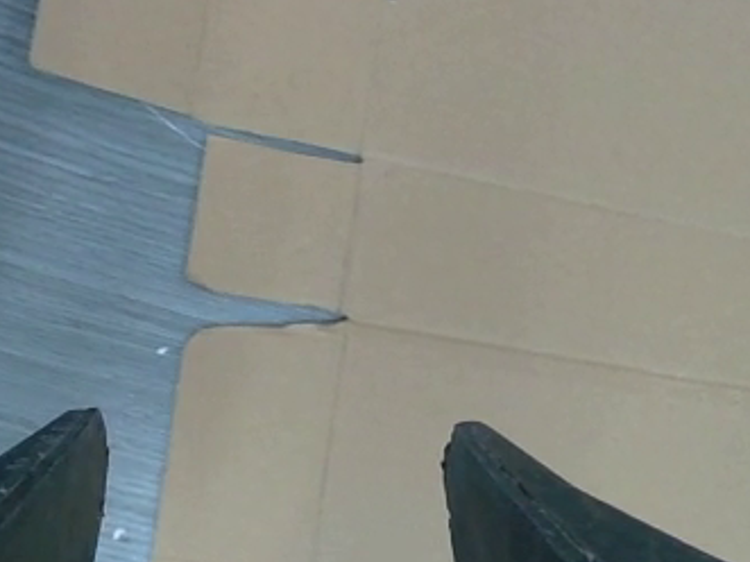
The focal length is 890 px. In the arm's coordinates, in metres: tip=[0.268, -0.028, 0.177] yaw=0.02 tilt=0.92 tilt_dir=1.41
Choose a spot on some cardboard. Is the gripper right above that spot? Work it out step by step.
Cardboard: at (649, 116)
Spot straight below the gripper: (158, 378)
Error right in the picture: about 0.194 m
Error up in the picture: about 0.105 m
Picture right, in the arm's axes = (cos(yaw), sin(yaw)) = (cos(0.02), sin(0.02)) = (1.000, 0.020)
Picture up, in the arm's axes = (-sin(yaw), cos(yaw)) = (-0.020, 1.000)
Move = error right * picture right + error up * picture up = 0.194 * (1.000, 0.020) + 0.105 * (-0.020, 1.000) = (0.192, 0.109) m
New position = tip + move = (0.268, -0.028) + (0.192, 0.109) = (0.460, 0.081) m
Length of the move = sqrt(0.192^2 + 0.109^2) = 0.221 m
Lined up (within 0.02 m)? 0.221 >= 0.02, so no
